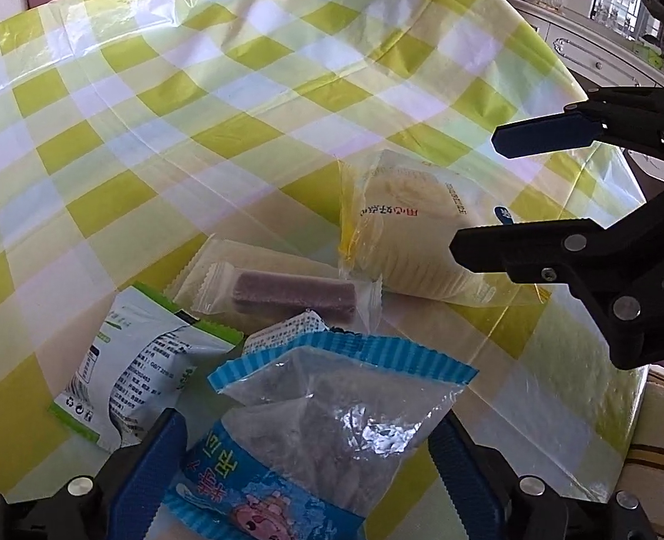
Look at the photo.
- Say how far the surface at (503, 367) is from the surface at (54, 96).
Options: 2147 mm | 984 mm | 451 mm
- 451 mm
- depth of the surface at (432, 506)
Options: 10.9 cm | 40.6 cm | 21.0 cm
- 10.9 cm
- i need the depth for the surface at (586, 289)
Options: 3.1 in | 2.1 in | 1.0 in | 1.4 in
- 3.1 in
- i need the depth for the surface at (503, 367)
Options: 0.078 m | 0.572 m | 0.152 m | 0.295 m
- 0.152 m
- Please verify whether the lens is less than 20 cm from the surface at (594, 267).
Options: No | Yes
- Yes
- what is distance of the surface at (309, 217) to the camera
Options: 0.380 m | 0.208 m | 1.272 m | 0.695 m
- 0.208 m
